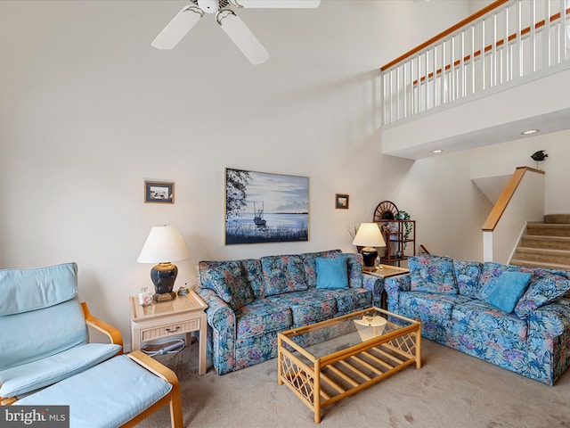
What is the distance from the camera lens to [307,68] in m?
3.86

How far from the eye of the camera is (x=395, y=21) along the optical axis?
4852mm

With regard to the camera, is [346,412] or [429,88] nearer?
[346,412]

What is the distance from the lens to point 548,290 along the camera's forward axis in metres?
2.31

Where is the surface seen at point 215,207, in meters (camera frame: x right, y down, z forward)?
(-0.80, -0.08, 3.18)

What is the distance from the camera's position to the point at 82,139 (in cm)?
253

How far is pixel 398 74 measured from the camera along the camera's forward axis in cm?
452

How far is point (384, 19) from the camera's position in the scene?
4691 millimetres

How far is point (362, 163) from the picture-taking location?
443 centimetres

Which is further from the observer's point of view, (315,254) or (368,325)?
(315,254)

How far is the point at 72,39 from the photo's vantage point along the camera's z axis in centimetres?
249

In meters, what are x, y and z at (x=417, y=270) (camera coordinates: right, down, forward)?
(1.63, 0.70, 3.40)

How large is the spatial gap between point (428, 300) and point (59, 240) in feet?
11.9

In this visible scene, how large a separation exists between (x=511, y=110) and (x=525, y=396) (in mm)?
2811

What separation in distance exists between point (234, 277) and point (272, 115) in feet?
6.86

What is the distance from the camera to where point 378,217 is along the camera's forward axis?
462cm

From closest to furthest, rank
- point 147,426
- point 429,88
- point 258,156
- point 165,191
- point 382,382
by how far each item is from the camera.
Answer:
1. point 147,426
2. point 382,382
3. point 165,191
4. point 258,156
5. point 429,88

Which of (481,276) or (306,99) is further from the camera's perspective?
(306,99)

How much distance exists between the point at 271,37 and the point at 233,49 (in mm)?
615

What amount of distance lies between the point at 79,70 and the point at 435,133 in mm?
4158

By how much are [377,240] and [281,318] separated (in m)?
1.81

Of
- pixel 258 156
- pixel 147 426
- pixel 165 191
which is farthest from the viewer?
pixel 258 156

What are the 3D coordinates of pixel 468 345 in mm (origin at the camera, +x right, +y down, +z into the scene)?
(1722, 1236, 2592)
